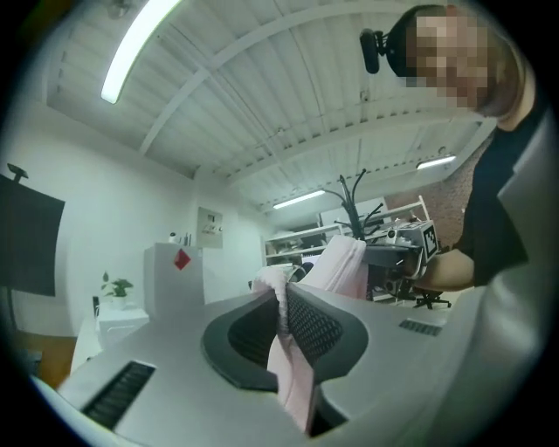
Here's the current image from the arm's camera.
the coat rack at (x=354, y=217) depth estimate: 69 cm.
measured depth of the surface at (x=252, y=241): 298 cm.
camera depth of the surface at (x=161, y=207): 133 cm.
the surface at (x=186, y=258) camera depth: 108 cm.
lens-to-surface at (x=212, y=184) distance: 205 cm.
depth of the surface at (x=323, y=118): 141 cm.
